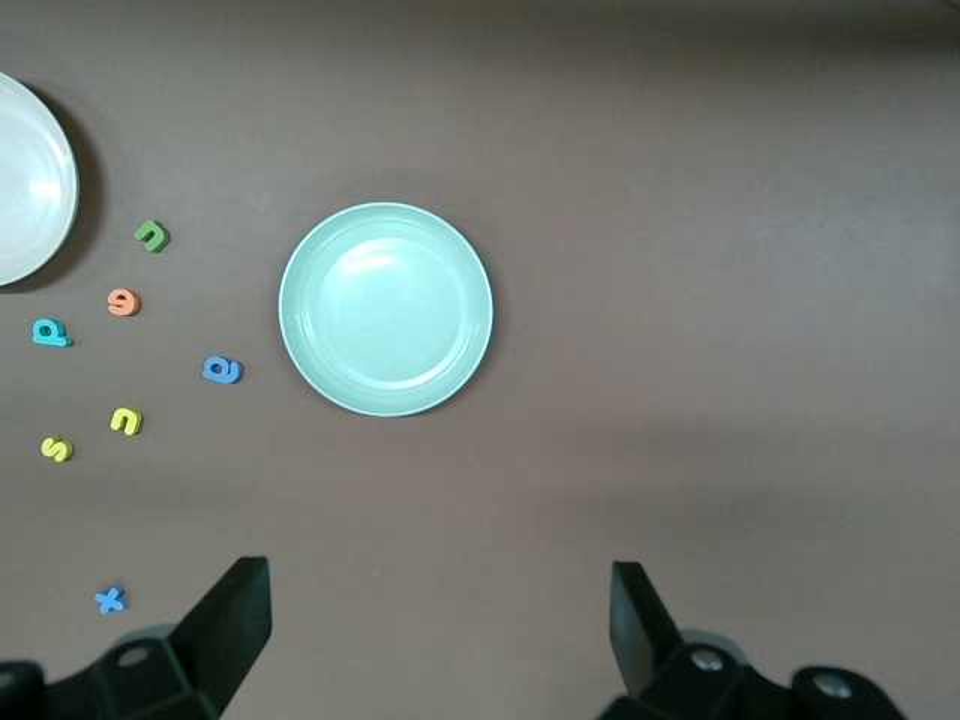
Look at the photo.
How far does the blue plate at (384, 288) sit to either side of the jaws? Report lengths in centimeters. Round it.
8 to the left
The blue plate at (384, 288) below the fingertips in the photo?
no
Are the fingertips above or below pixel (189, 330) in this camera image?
below
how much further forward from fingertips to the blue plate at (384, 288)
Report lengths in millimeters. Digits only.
407
